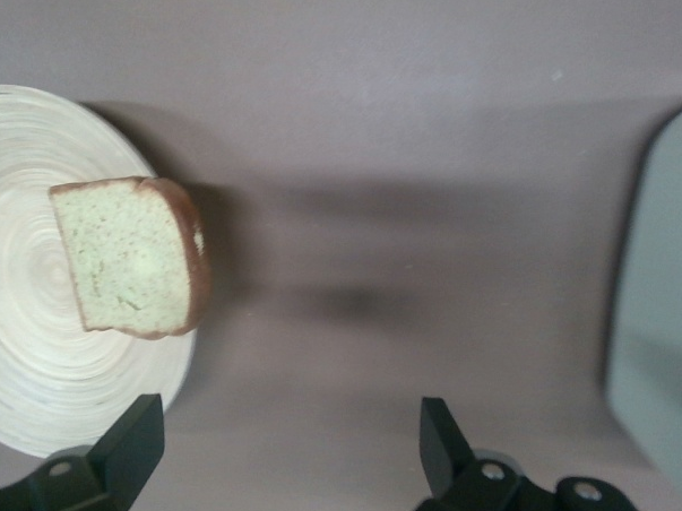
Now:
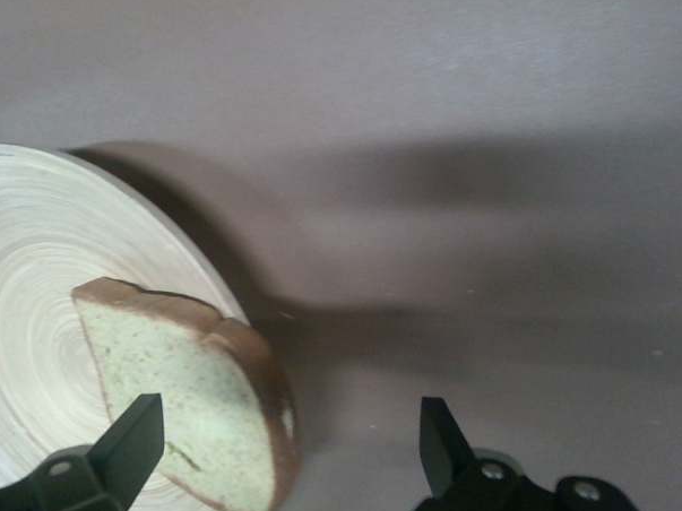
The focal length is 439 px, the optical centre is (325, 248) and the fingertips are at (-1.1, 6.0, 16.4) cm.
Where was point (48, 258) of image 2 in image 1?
[27, 182]
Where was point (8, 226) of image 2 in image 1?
out of view
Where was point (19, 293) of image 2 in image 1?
[1, 215]
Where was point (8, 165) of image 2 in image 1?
[4, 102]
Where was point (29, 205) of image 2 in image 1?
[17, 136]
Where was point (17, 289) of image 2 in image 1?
[0, 212]
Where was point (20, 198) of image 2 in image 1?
[11, 131]
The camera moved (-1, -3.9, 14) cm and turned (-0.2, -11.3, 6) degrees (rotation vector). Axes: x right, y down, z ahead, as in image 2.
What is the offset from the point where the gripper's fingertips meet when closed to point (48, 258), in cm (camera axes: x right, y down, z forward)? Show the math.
In image 1: (27, 182)
Lens distortion: small
Without the rotation = (27, 182) rotated by (0.2, 11.3, -6) degrees = (135, 211)
Parallax in x = 135 - 48 = 87 px
Pixels from centre = 135 - 325 = -190 px
Depth = (focal length × move right - pixels from centre × move ahead) / parallax = (439 × (-1) - (-190) × 14) / 87 = (-439 - (-2660)) / 87 = 2221 / 87 = 25.5 cm
Right of the camera ≈ -16.3 cm
Down from the camera ≈ 0.6 cm
From the fingertips = (right, down, depth) - fingertips = (-16.3, 0.6, 25.5) - (-1.1, 6.0, 16.4) = (-15.2, -5.4, 9.1) cm
If I closed now, would that point be between the fingertips? no
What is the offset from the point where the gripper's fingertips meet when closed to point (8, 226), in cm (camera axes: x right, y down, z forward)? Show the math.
In image 1: out of view, so can't triangulate
Estimated depth ≈ 25.3 cm
Right of the camera ≈ -18.5 cm
Down from the camera ≈ -1.3 cm
From the fingertips = (right, down, depth) - fingertips = (-18.5, -1.3, 25.3) - (-1.1, 6.0, 16.4) = (-17.4, -7.3, 8.9) cm
If I closed now, would that point be between the fingertips? no
